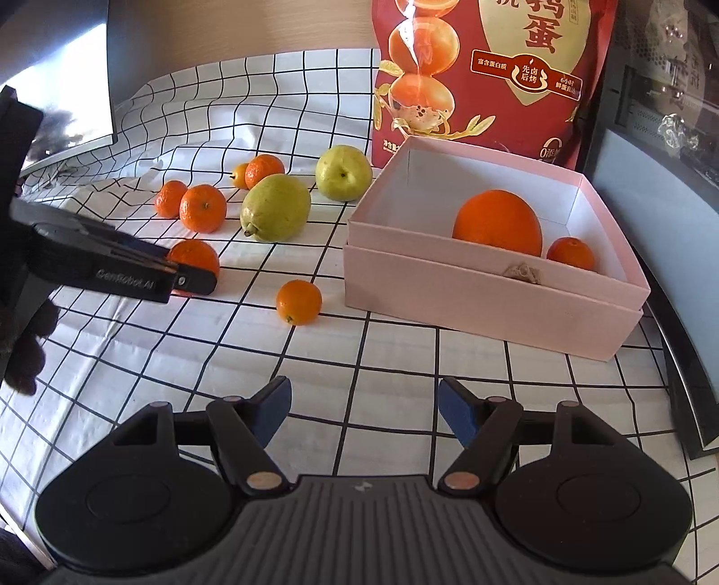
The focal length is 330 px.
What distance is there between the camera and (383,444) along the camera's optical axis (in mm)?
162

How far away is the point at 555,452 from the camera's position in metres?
0.06

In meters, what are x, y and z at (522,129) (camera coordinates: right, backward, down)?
(0.164, -0.284, -0.177)

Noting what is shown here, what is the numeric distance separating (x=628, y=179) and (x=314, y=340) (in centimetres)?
33.5

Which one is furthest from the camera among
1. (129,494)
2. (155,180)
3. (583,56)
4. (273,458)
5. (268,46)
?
(155,180)

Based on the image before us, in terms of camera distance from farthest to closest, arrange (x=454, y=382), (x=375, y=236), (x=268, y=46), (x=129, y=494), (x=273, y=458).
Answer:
(x=268, y=46) > (x=375, y=236) > (x=273, y=458) > (x=454, y=382) > (x=129, y=494)

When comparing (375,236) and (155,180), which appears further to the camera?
(155,180)

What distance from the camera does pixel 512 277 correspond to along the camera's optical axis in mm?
179

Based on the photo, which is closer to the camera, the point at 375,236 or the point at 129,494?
the point at 129,494

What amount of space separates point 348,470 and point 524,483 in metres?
0.12

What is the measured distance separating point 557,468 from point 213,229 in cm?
32.9

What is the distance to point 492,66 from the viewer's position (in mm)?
254

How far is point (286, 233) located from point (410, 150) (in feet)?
0.53

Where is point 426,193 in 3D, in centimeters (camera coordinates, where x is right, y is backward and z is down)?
(6.8, -34.5, -11.7)

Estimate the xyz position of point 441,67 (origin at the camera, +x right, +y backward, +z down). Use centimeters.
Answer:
(8.0, -27.7, -24.2)

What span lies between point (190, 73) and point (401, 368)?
54.7 cm

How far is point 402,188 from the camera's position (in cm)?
32.4

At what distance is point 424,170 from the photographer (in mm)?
334

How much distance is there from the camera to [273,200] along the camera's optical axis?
25.6cm

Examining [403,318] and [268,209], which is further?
[268,209]

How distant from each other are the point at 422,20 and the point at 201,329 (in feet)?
1.18

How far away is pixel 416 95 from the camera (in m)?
0.31

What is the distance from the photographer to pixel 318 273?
0.858 feet
